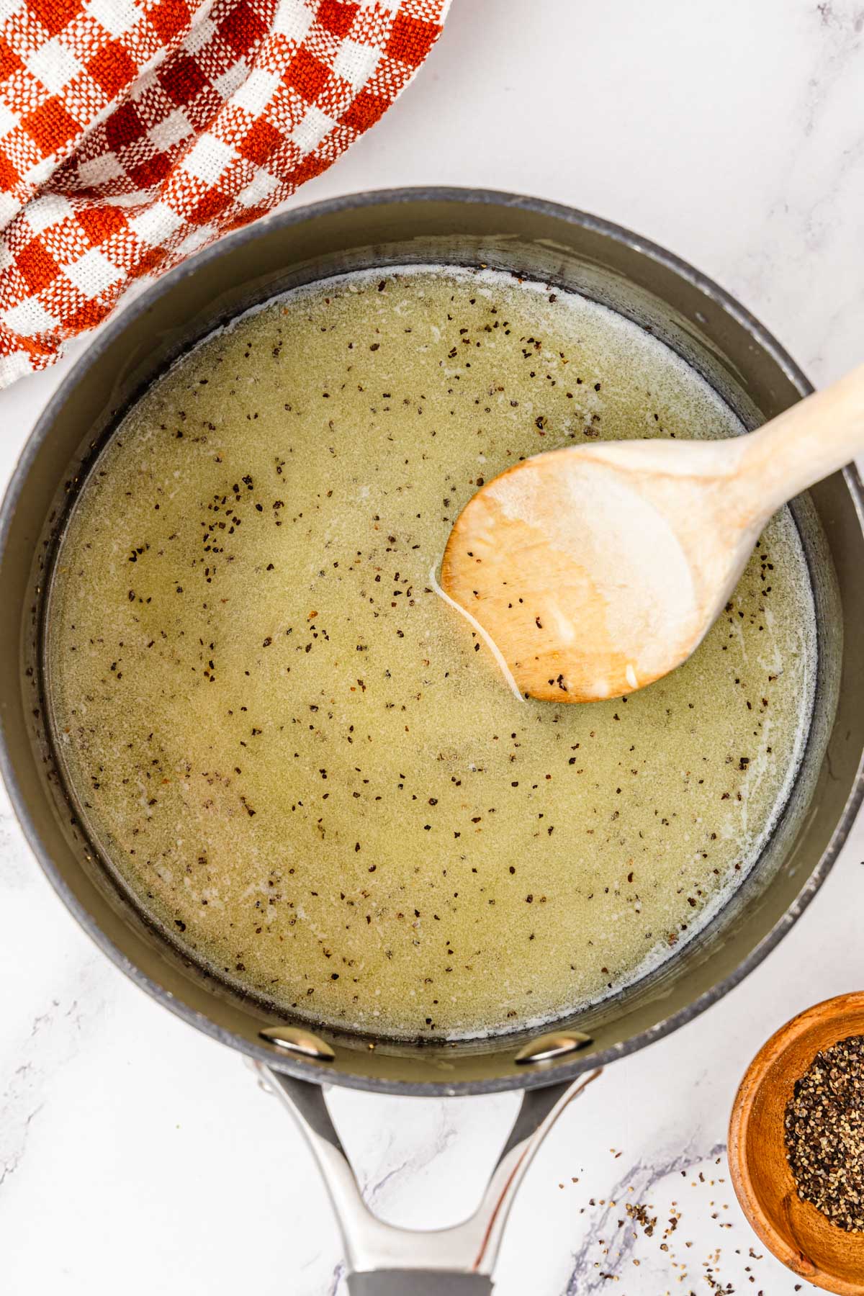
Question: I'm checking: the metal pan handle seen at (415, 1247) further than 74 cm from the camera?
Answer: no

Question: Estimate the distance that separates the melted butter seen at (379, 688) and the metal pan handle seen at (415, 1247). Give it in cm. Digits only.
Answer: 12.7

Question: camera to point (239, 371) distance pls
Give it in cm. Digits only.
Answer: 37.4

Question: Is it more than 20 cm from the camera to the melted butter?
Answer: yes

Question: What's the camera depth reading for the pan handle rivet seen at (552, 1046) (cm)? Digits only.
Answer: 36.3

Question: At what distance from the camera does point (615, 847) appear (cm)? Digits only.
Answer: 37.3

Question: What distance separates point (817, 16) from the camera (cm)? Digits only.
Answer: 38.4

